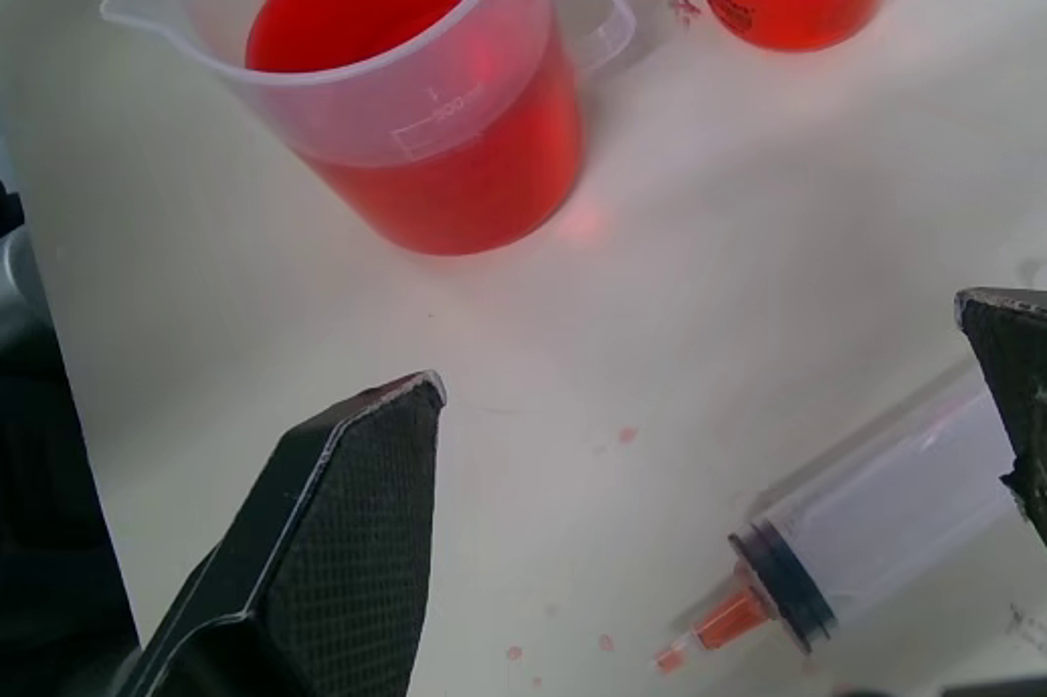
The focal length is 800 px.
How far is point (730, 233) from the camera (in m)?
0.253
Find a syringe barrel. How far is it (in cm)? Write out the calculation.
Position in the image: (914, 489)
Edge pixels: (851, 454), (927, 568)
Apparent size = √((927 − 851)² + (568 − 454)²) = 137 px
True size ≈ 3.5 cm
Distance from the camera = focal length × true size ÷ apparent size = 800 × 3.5 ÷ 137 = 20.4 cm
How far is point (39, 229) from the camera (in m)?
0.278
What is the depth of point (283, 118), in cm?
18.5
